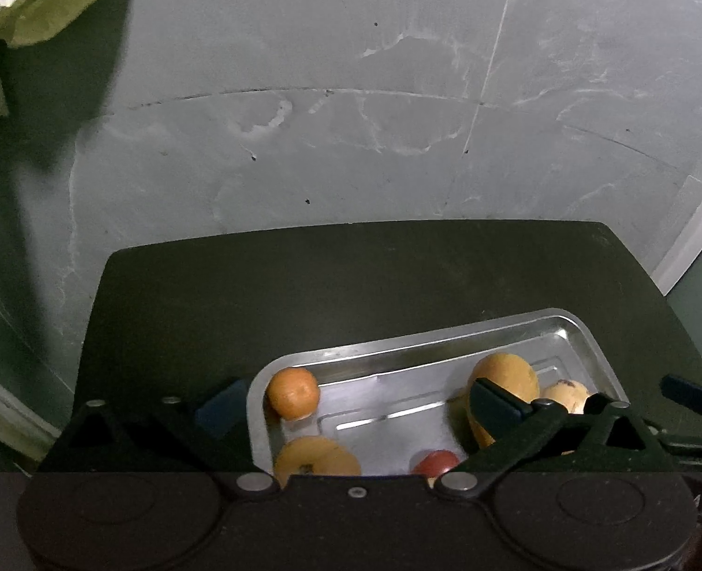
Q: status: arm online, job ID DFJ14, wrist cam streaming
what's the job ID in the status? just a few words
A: DFJ14
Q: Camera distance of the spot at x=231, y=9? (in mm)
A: The depth is 180 millimetres.
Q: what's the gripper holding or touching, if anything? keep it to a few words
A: nothing
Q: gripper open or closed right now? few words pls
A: it's open
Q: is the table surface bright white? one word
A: no
